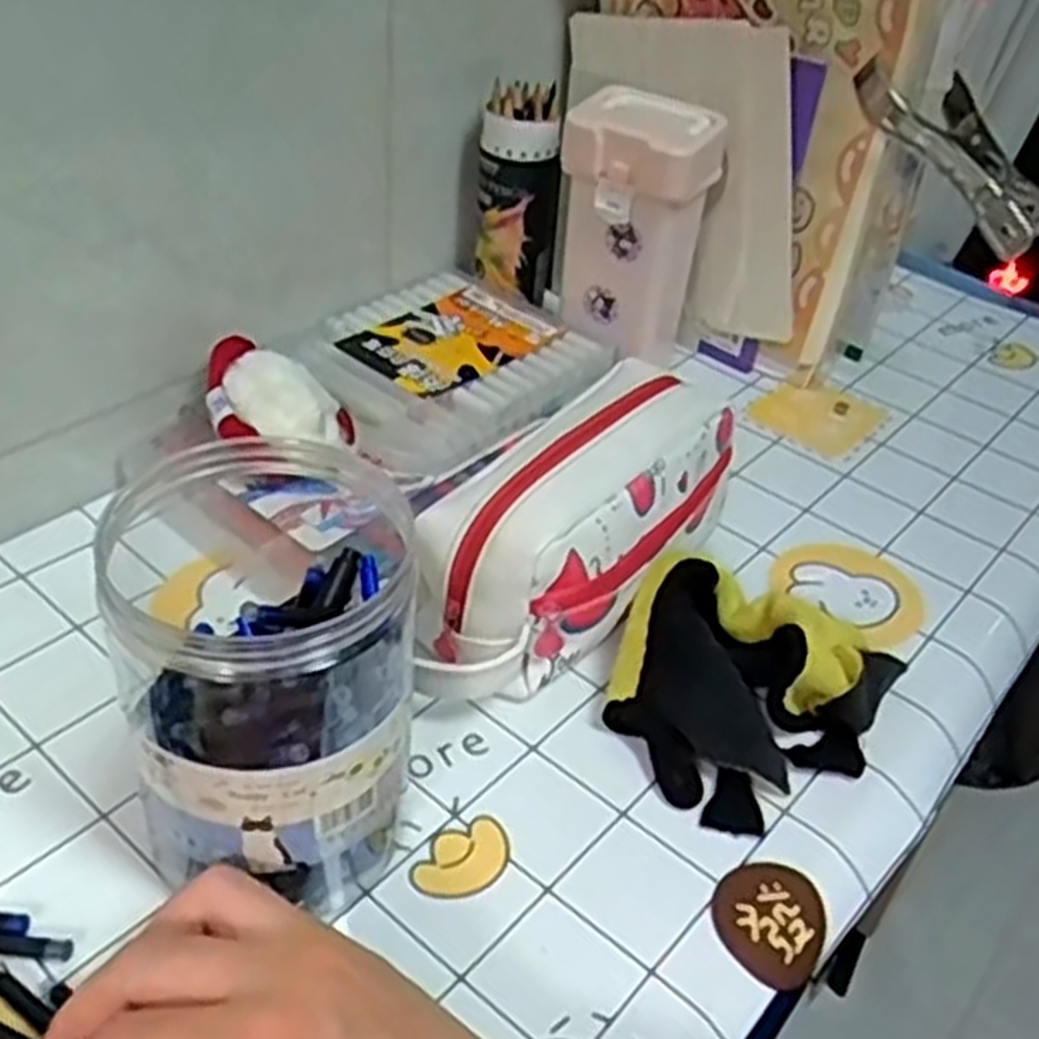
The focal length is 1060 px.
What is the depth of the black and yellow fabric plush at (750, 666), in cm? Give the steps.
Edge pixels: (613, 661), (865, 770)
Physical span ≈ 12.2 cm
Apparent span = √((865 − 613)² + (770 − 661)²) = 275 px
Depth = focal length × physical span ÷ apparent span = 1060 × 12.2 ÷ 275 = 47.0 cm
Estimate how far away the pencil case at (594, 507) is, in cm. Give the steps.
Edge pixels: (415, 656), (733, 414)
Physical span ≈ 18.9 cm
Apparent span = √((733 − 415)² + (656 − 414)²) = 400 px
Depth = focal length × physical span ÷ apparent span = 1060 × 18.9 ÷ 400 = 50.1 cm
